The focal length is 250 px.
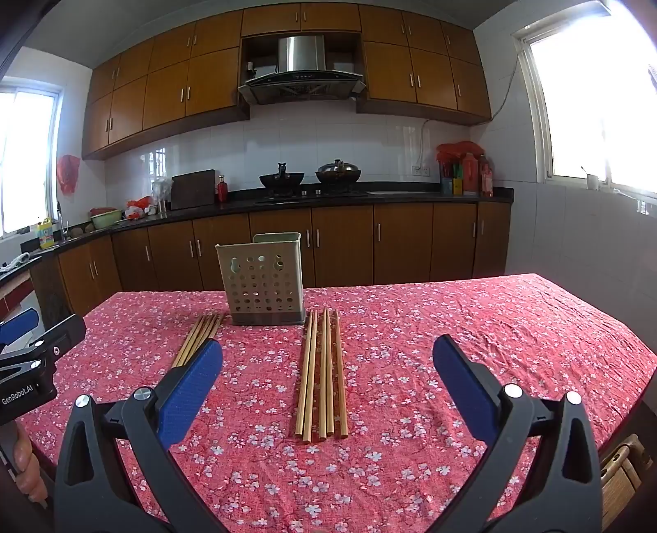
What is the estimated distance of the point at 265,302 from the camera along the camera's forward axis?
0.41 m

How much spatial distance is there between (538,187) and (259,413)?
2007 mm

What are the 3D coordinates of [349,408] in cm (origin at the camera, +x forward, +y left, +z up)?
(24.3, -2.3, -15.3)

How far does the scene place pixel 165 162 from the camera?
5.899 ft

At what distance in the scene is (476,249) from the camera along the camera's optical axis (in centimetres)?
166.5

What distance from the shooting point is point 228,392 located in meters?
0.26

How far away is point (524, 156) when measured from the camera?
1325mm

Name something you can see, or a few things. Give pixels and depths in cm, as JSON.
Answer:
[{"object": "desk", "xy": [492, 348], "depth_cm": 30.6}, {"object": "tiled wall", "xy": [287, 144], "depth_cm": 187.4}]

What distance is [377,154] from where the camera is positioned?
77.12 inches

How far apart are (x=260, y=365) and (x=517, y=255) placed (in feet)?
6.70

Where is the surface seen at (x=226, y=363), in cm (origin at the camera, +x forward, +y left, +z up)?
(31.4, 14.1, -13.5)

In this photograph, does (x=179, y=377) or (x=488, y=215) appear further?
(x=488, y=215)

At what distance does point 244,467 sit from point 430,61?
2.36m

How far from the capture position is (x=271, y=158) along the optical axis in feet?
6.21

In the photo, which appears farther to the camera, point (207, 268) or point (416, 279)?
point (416, 279)

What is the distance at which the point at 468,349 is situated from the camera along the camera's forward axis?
0.31 meters

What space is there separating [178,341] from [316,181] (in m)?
1.83

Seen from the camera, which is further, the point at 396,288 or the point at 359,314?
the point at 396,288
